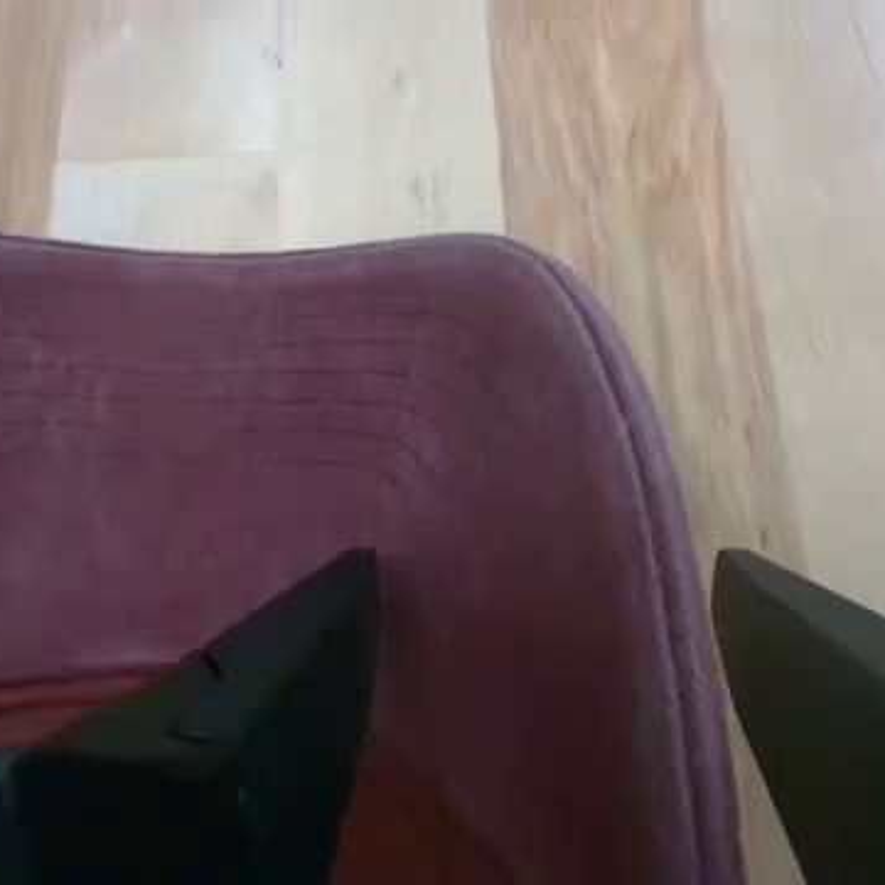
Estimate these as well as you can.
Ignoring sideways offset, the brim at (424, 421) is ahead of the fingertips along the approach axis by 2.1 centimeters.
Depth aside, aligning with the brim at (424, 421) needs a move of 1.9 centimeters left and 1.7 centimeters up.
